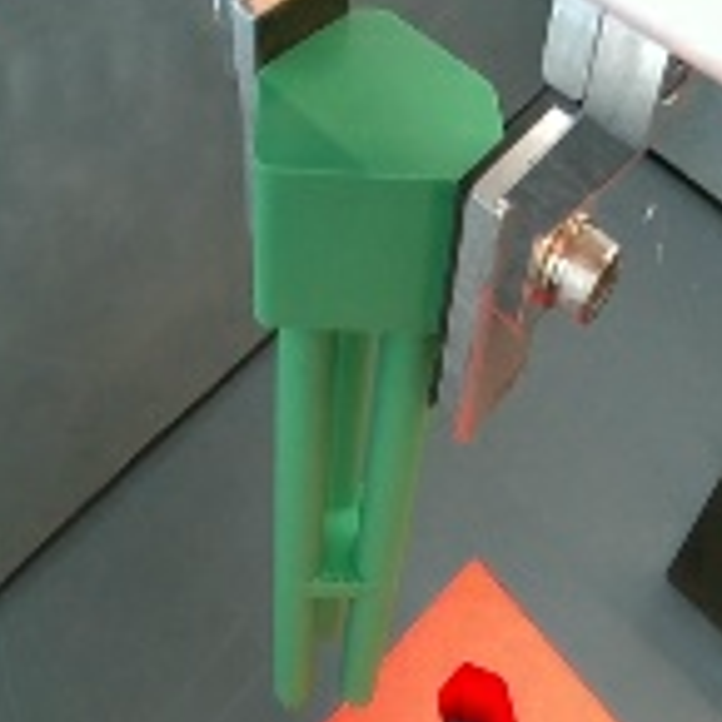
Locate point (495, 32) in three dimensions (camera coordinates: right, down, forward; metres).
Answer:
(0.098, -0.180, 0.592)

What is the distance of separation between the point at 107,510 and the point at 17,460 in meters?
0.054

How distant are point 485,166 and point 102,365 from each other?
1.141 ft

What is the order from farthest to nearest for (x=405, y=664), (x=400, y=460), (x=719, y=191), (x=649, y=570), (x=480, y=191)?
(x=719, y=191)
(x=649, y=570)
(x=405, y=664)
(x=400, y=460)
(x=480, y=191)

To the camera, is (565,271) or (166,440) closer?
(565,271)

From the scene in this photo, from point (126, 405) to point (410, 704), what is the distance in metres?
0.211

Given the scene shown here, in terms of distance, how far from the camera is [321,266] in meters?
0.132

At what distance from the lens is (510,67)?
0.611 meters

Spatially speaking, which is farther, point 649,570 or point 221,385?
point 221,385

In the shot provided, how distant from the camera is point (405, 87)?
0.460ft

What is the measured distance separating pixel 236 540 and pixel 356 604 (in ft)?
0.783

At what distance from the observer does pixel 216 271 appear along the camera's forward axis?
0.477 meters

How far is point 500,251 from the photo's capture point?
0.390 ft

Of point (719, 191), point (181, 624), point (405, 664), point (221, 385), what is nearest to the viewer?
point (405, 664)

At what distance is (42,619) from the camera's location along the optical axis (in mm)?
401

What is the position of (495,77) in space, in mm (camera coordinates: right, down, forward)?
(100, -158, 602)

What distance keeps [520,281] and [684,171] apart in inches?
21.24

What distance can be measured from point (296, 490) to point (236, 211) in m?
0.325

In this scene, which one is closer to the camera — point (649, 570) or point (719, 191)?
point (649, 570)

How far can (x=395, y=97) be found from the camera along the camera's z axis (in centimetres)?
13.8

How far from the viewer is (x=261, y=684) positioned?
39.0cm

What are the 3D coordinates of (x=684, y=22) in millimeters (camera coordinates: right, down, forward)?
(29, -23, 73)

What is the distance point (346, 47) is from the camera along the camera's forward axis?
14.5cm
